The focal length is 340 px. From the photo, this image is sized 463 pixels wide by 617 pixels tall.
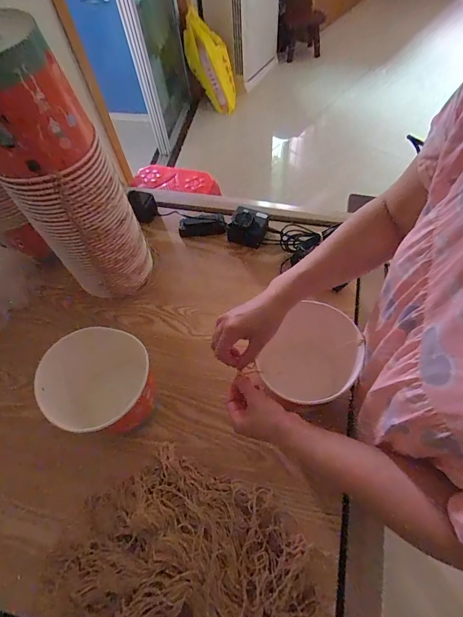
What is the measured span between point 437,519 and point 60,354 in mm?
518

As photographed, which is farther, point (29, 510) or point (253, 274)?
point (253, 274)

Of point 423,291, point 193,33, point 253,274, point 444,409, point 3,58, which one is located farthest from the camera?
point 193,33

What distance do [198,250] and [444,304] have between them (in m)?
0.573

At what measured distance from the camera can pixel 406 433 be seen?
326 millimetres

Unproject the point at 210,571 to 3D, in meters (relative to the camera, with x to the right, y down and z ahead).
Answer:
(-0.027, 0.335, 0.416)

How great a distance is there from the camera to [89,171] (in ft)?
1.658

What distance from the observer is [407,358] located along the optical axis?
320 mm

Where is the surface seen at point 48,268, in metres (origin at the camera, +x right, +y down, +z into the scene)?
(-0.409, -0.089, 0.765)

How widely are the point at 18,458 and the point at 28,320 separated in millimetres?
261

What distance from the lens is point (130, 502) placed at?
493 millimetres

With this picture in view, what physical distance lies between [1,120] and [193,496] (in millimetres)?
546

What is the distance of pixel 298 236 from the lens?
746mm

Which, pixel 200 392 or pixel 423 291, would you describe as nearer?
pixel 423 291

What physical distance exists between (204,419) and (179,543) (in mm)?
190

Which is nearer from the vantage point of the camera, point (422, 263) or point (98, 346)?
point (422, 263)

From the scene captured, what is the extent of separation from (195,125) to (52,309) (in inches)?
90.14

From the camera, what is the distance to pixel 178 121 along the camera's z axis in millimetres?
2416

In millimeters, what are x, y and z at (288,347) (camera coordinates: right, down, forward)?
(111, 78, 655)

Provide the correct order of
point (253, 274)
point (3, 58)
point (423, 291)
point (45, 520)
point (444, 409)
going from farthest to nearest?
point (253, 274), point (45, 520), point (3, 58), point (423, 291), point (444, 409)

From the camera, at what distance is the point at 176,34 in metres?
2.097

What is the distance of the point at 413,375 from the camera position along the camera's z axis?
305mm

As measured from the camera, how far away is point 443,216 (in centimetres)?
30.8
